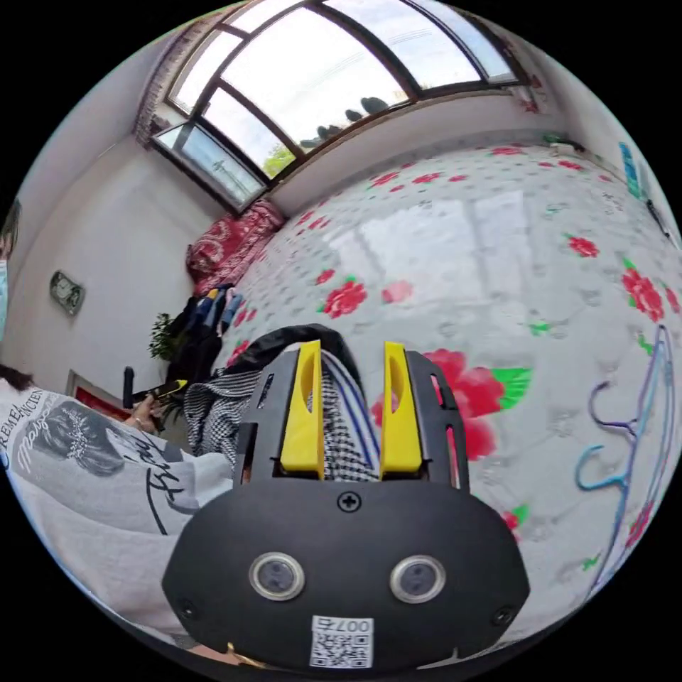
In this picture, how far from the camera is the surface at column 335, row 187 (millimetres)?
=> 1324
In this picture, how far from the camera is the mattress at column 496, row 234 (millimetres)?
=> 314
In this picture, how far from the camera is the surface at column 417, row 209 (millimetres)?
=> 535
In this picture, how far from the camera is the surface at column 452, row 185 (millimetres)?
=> 503
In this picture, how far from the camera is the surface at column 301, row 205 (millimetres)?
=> 1589
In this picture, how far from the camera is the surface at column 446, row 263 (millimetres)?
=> 365
